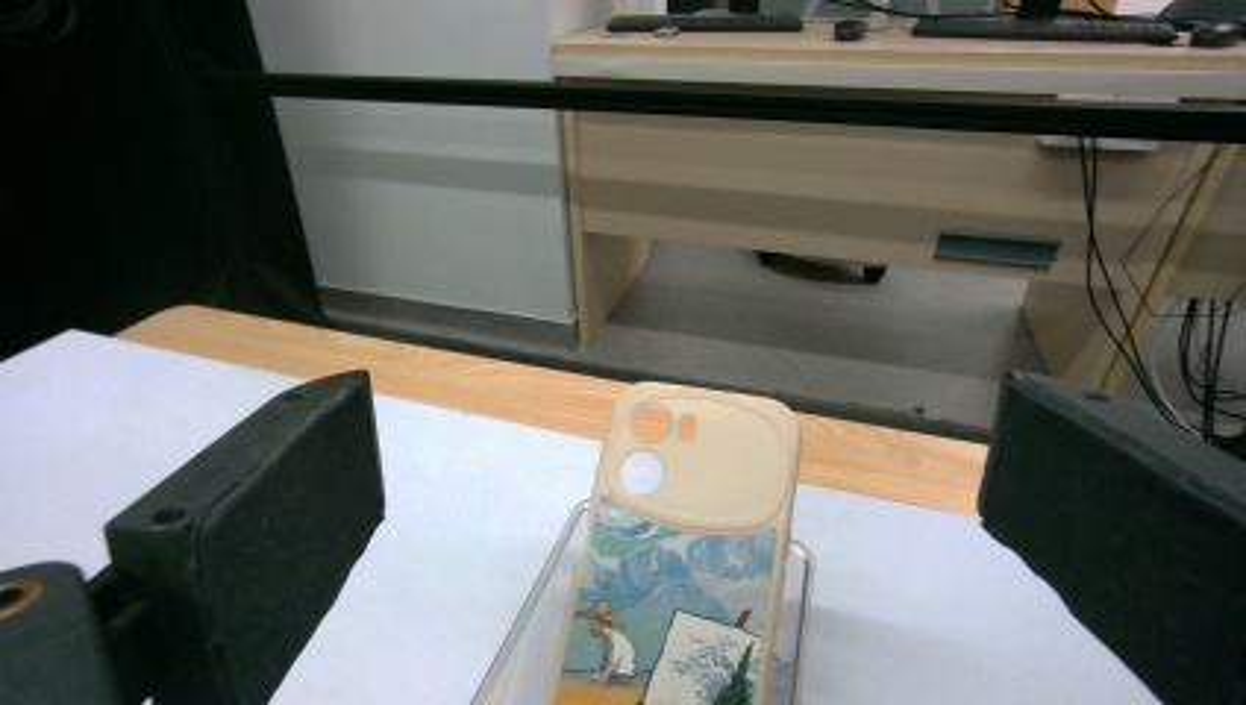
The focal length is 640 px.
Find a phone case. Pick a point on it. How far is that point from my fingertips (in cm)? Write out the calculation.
Where the fingertips would meet: pixel (672, 389), depth ~ 11.2 cm
Phone case: pixel (677, 591), depth ~ 24.5 cm
Forward = object depth - fingertip depth = 24.5 - 11.2 = 13.3 cm
Right of the fingertips ~ 1.3 cm
Down from the fingertips ~ 8.6 cm
Total distance = sqrt(forward**2 + right**2 + down**2) = sqrt(13.3**2 + 1.3**2 + 8.6**2) = 15.9 cm
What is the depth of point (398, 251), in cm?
173.9
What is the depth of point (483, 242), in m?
1.636
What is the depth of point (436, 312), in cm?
181.0
